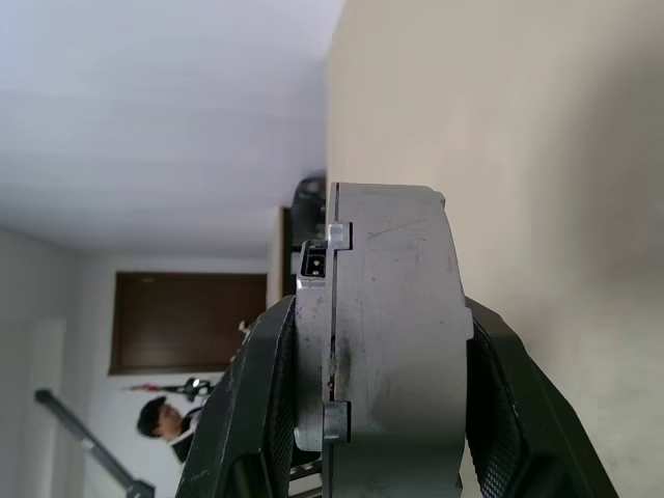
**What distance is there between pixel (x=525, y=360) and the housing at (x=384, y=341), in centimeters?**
2.4 cm

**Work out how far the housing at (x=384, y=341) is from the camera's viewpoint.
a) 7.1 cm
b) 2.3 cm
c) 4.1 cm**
a)

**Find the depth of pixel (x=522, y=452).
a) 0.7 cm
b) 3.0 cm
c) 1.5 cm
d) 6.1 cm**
d)

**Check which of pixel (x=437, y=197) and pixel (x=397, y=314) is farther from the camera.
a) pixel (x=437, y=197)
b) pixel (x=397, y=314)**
a)

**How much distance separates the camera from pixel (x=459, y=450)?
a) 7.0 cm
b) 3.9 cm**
a)

